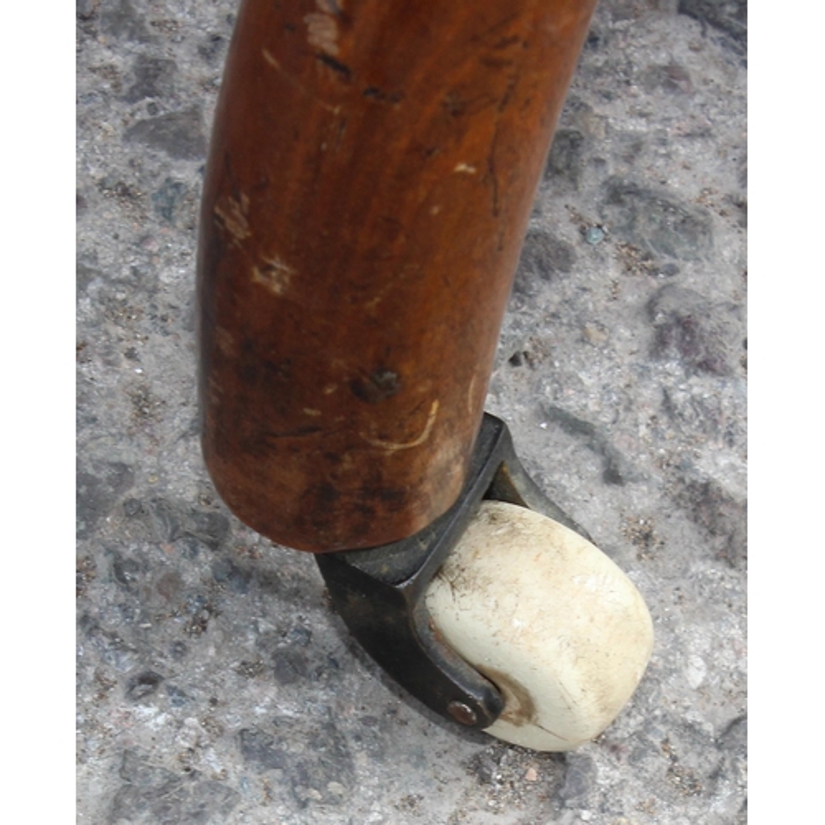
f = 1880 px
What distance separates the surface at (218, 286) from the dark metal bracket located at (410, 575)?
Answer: 2.2 inches.
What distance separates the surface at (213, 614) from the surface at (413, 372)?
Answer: 3.2 inches.
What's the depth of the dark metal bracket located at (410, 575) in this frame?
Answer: 10.3 inches.
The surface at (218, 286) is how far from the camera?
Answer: 9.0 inches.
